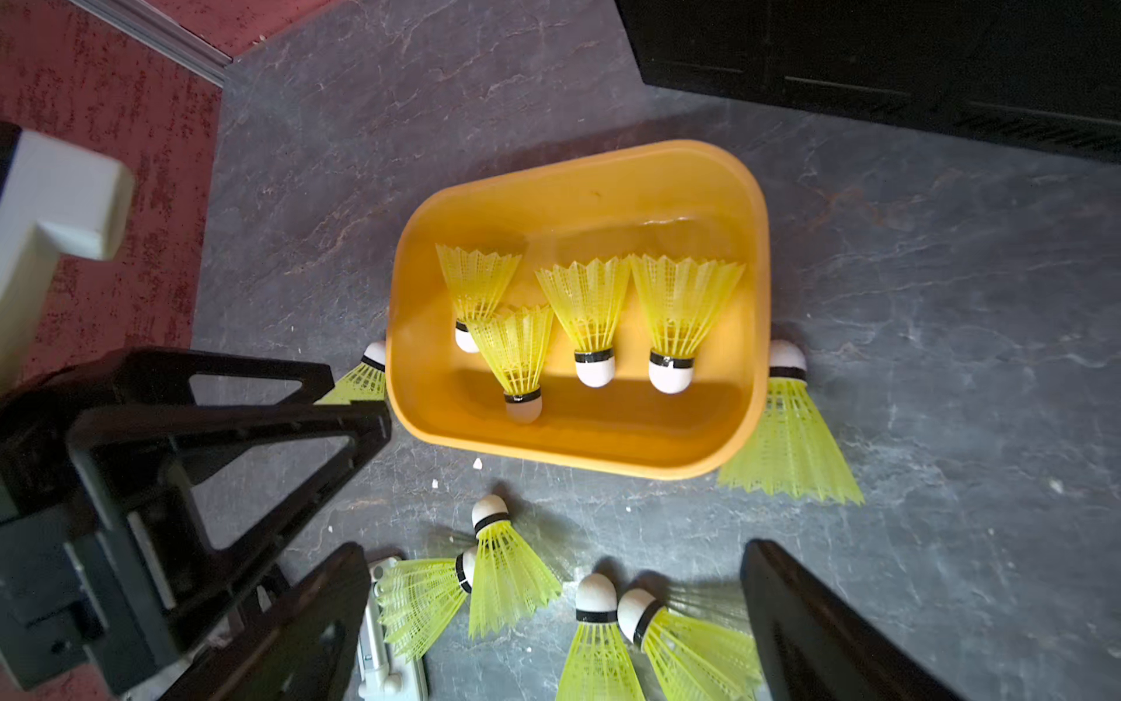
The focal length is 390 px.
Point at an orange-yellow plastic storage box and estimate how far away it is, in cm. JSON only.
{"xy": [671, 198], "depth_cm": 24.9}
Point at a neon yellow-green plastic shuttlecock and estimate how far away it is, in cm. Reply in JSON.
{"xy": [515, 585], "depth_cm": 24.6}
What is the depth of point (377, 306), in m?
0.394
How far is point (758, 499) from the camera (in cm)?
23.3
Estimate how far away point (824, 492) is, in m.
0.175
